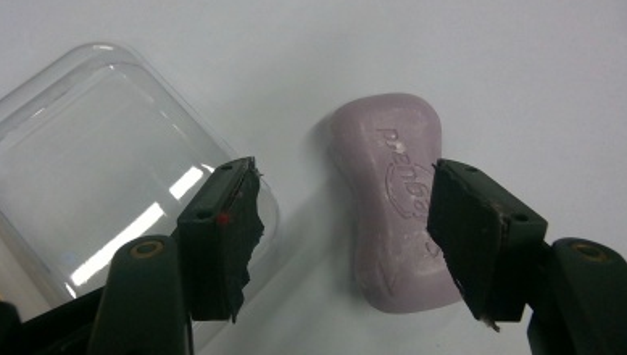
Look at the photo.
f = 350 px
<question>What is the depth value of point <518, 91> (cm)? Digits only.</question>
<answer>18.7</answer>
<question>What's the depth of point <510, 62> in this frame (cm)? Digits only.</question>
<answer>19.1</answer>
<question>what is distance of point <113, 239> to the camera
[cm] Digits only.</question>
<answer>15.9</answer>
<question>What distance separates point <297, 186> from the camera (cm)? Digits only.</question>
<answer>16.9</answer>
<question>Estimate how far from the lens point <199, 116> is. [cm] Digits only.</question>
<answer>17.6</answer>
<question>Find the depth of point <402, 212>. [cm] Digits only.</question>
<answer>13.5</answer>
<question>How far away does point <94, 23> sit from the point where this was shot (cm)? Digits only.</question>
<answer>18.7</answer>
